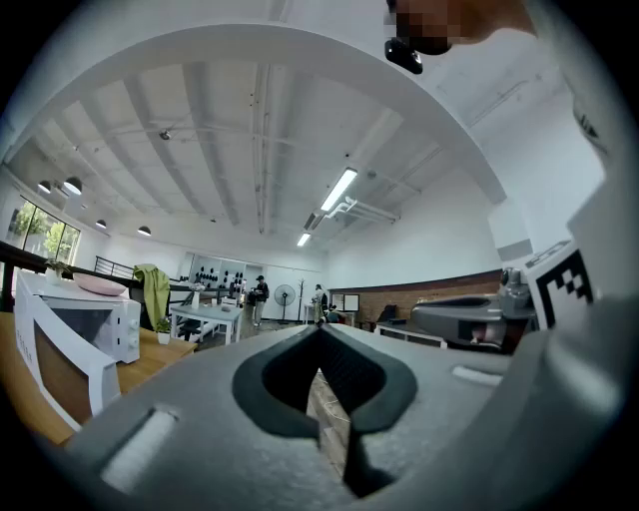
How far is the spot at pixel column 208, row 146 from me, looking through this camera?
Approx. 213.3 cm.
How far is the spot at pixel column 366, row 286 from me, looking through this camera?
Approx. 352.9 cm.
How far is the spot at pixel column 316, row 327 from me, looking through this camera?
Approx. 10.0 cm.
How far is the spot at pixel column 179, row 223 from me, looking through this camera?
Approx. 445.7 cm.
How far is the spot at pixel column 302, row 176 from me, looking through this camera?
Approx. 279.8 cm.
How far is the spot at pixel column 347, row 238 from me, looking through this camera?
Approx. 472.2 cm.
